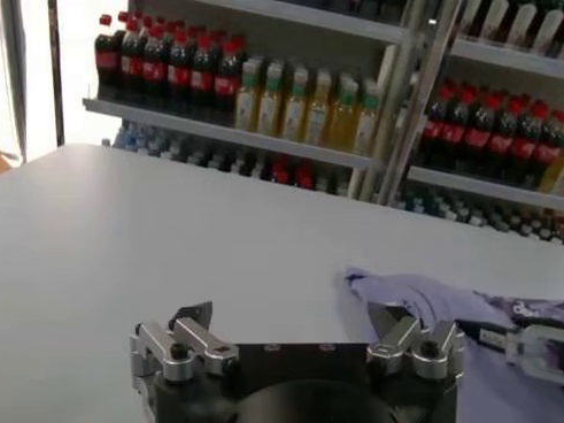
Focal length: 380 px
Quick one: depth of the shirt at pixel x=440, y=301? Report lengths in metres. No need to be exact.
0.41 metres
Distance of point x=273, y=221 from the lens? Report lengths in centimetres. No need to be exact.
53 centimetres
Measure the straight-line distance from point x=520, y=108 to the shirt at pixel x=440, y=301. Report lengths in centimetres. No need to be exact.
96 centimetres
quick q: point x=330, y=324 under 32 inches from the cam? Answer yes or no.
yes
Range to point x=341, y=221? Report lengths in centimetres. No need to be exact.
57 centimetres
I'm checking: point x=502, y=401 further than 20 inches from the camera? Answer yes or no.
no
